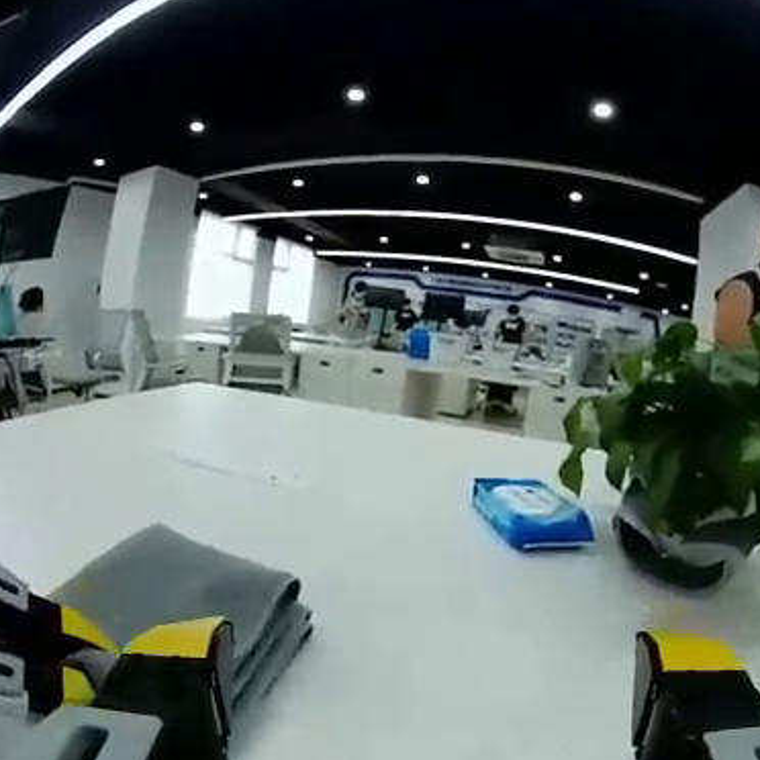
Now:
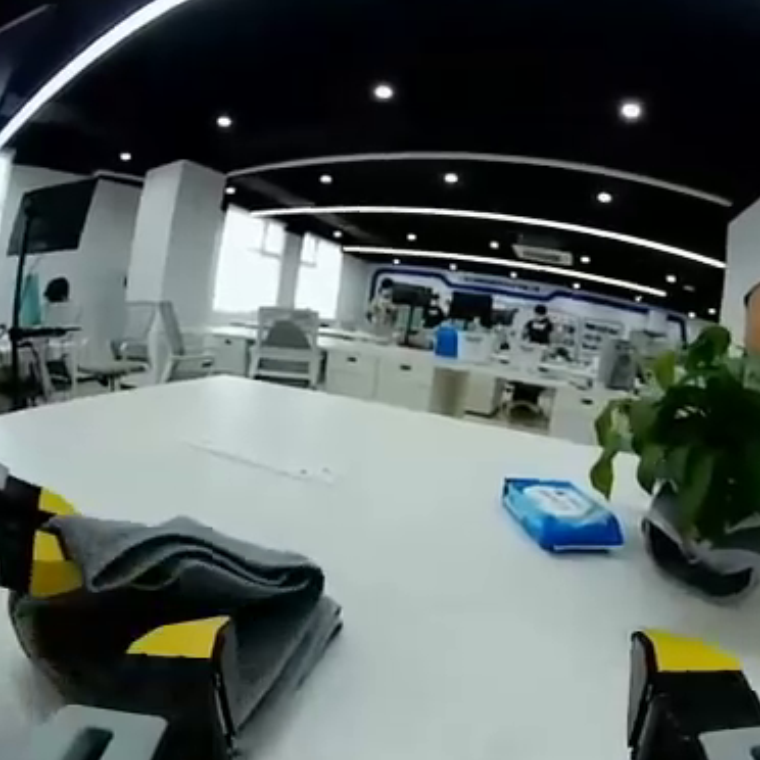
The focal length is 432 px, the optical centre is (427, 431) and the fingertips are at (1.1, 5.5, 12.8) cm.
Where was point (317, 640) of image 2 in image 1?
[288, 643]
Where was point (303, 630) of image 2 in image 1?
[274, 634]
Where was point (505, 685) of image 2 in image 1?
[477, 684]
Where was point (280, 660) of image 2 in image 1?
[252, 664]
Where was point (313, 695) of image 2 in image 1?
[288, 697]
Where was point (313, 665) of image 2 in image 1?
[285, 667]
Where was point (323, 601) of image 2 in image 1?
[296, 607]
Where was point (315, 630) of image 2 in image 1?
[286, 634]
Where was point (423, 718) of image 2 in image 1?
[397, 717]
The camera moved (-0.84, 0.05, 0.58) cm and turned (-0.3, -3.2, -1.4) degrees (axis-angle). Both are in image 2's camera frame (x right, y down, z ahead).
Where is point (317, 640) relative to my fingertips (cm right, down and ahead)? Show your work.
Same point in image 1: (288, 643)
Lens distortion: too large to triangulate
Estimated depth ≈ 27.5 cm
Right of the camera ≈ -7.8 cm
Down from the camera ≈ 14.8 cm
Offset = (right, down, depth) - fingertips = (-7.8, 14.8, 27.5) - (1.1, 5.5, 12.8) = (-8.9, 9.3, 14.7) cm
Is that point where the fingertips would close? no
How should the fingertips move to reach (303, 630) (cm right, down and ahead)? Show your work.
Same point in image 1: (274, 634)
Lens distortion: too large to triangulate
Estimated depth ≈ 25.6 cm
Right of the camera ≈ -8.2 cm
Down from the camera ≈ 13.1 cm
Offset = (right, down, depth) - fingertips = (-8.2, 13.1, 25.6) - (1.1, 5.5, 12.8) = (-9.3, 7.6, 12.8) cm
Is that point where the fingertips would close? no
